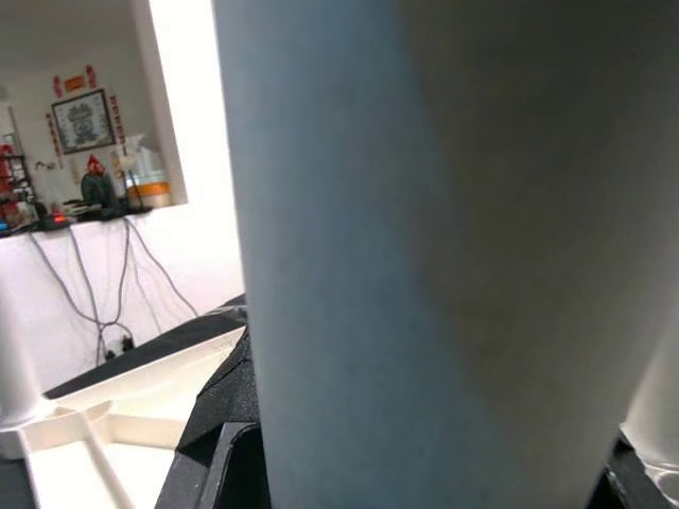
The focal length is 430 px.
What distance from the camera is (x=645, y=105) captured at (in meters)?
0.04

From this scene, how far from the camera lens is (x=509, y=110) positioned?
4.2 centimetres

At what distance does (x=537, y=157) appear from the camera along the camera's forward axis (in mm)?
43

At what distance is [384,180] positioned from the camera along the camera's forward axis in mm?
45

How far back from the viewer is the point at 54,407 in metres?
0.44

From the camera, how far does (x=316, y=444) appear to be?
0.191 feet

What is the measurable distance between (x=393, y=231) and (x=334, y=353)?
17mm

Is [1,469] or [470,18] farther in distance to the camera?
[1,469]

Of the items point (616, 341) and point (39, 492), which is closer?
point (616, 341)

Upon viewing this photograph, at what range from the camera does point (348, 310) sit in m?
0.05

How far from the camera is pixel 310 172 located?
48mm

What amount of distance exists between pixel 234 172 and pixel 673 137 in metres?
0.05

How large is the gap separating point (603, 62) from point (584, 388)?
3.8 centimetres

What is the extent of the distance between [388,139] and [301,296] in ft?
0.07

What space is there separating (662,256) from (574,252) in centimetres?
1.4

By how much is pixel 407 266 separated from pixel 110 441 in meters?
0.49

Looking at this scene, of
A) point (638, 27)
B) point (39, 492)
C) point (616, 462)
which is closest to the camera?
point (638, 27)

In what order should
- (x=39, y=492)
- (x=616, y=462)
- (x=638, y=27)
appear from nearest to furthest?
(x=638, y=27)
(x=616, y=462)
(x=39, y=492)

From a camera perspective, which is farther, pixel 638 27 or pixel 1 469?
pixel 1 469

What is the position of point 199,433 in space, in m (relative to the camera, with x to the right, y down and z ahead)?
(-0.022, 0.029, 0.067)

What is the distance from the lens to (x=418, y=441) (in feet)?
0.18

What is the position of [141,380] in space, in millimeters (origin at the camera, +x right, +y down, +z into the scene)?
(-225, 149, 483)

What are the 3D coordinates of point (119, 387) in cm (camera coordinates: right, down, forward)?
(-24.2, 15.3, 46.8)
